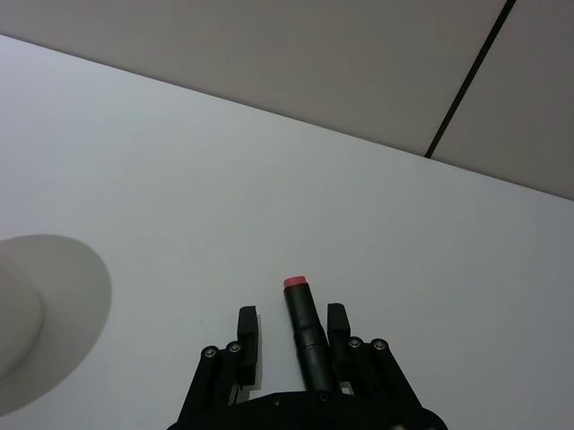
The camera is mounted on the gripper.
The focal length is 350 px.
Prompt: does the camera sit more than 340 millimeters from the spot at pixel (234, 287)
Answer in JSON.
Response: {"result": false}

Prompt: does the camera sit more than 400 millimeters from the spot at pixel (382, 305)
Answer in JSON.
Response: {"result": false}

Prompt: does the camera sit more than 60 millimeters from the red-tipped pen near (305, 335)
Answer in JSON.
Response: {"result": true}

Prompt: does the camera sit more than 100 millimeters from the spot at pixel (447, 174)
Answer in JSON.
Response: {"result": true}

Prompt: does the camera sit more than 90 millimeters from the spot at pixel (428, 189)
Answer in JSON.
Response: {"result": true}

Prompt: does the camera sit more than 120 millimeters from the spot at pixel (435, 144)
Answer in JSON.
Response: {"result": true}

